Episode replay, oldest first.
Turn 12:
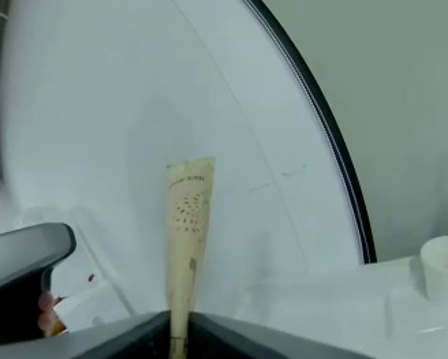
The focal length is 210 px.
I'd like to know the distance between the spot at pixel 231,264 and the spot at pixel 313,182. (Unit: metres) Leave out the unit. 0.262
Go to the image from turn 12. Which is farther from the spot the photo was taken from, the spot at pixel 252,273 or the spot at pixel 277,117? spot at pixel 252,273
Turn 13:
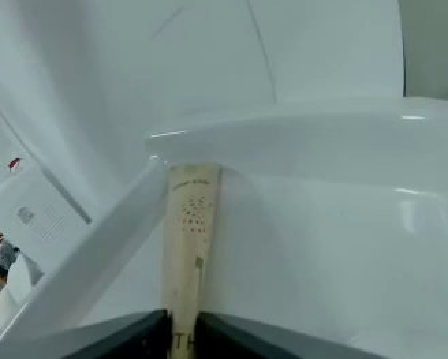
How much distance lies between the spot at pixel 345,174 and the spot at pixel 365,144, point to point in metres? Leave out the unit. 0.025
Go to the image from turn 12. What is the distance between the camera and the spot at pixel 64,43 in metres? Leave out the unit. 0.529
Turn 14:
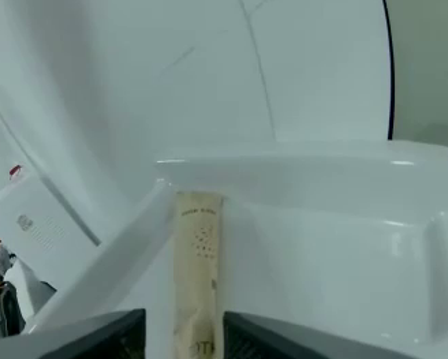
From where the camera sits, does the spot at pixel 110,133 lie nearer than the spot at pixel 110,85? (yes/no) no
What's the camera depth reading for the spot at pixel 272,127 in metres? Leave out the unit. 0.187
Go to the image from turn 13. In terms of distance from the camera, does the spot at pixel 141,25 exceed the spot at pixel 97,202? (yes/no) no
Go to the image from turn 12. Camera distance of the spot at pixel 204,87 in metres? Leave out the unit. 0.373
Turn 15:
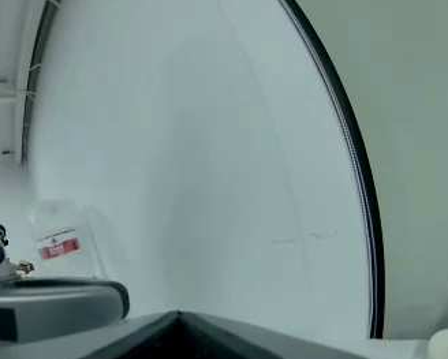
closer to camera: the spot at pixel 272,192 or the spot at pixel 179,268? spot at pixel 272,192
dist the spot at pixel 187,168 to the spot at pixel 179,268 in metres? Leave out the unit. 0.270
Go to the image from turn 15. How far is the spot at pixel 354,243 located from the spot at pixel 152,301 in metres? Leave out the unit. 0.652
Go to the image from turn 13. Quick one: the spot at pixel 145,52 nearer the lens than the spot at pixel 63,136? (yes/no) yes
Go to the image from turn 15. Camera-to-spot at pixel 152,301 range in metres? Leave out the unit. 0.614
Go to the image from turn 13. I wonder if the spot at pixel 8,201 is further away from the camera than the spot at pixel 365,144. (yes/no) yes
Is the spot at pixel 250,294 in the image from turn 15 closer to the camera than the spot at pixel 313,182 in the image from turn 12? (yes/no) no
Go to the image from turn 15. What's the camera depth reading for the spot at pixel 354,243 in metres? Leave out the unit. 0.272
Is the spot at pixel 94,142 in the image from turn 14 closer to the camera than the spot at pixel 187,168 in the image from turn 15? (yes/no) yes
